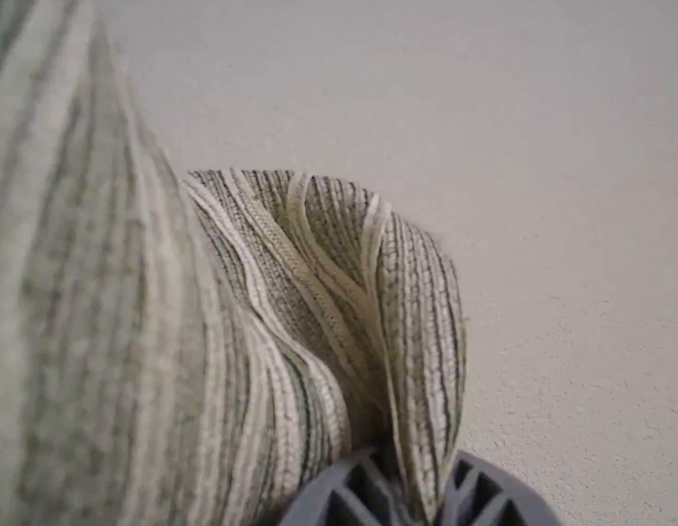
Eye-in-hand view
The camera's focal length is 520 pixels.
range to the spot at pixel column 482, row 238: 0.369 m
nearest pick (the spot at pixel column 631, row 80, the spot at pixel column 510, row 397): the spot at pixel column 510, row 397
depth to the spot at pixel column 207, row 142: 0.344 m
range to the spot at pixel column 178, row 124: 0.343 m
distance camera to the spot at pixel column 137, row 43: 0.348 m
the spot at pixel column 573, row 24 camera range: 0.436 m
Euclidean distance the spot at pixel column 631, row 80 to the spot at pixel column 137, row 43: 0.409 m
